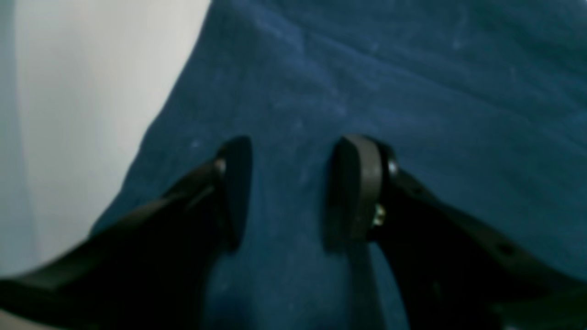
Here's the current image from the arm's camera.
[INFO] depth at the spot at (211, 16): 13.9 cm
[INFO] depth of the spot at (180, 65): 13.6 cm
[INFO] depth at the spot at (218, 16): 13.8 cm
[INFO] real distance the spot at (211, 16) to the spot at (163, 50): 3.2 cm
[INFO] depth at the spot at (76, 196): 13.0 cm
